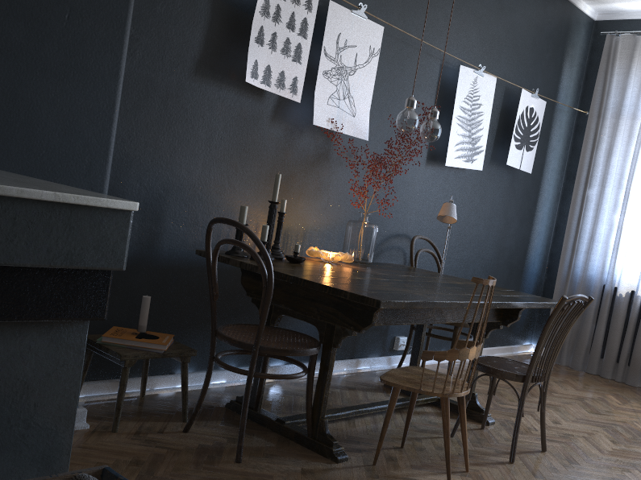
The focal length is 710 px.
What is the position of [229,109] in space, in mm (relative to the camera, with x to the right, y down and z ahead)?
(-440, -631, 3526)

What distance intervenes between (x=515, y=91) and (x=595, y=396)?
91.6 inches

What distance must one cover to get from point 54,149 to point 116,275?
77cm

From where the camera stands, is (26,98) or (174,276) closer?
(26,98)

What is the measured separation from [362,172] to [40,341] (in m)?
2.82

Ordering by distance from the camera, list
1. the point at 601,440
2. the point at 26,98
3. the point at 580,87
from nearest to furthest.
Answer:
the point at 26,98
the point at 601,440
the point at 580,87

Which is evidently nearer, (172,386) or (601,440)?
(172,386)

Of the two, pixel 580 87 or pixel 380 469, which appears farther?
pixel 580 87

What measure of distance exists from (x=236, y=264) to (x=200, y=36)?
107cm

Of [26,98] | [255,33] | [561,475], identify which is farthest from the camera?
[255,33]

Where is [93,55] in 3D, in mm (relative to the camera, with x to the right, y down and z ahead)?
(-827, -670, 2682)

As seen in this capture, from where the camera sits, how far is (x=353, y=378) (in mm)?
4344

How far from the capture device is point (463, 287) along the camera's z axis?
3603mm

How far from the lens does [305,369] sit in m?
2.97

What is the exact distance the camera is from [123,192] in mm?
3192

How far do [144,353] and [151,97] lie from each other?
113 cm

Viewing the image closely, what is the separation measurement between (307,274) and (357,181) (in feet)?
4.43

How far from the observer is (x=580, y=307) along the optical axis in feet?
10.8

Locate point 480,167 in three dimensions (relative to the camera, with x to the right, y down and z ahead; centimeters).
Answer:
(114, -51, 505)

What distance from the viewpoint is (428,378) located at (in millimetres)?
2996

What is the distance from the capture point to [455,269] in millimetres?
5200

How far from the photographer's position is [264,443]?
2.99m

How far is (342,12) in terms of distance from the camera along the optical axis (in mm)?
3830
